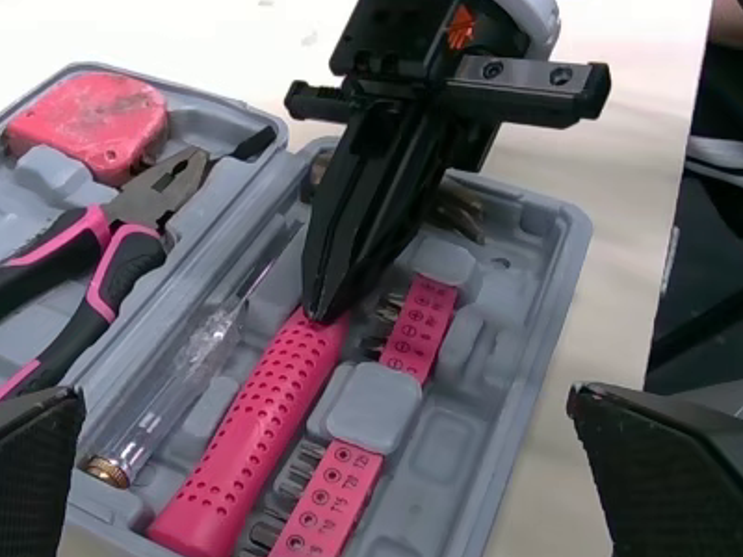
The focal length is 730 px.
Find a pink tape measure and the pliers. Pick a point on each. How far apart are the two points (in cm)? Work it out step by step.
Pink tape measure: pixel (93, 119), depth ≈ 31.5 cm
Pliers: pixel (34, 284), depth ≈ 25.7 cm
Offset across the image ≈ 7.7 cm
Depth offset = 31.5 - 25.7 = 5.8 cm
Total distance = √(offset across the image² + depth offset²) = √(7.7² + 5.8²) = 9.6 cm
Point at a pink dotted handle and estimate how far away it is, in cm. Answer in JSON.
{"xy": [247, 448], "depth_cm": 21.0}
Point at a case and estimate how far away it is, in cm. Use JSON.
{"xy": [521, 357], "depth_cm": 23.7}
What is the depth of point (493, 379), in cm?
23.8
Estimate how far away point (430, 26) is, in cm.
20.5
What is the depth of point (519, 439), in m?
0.216
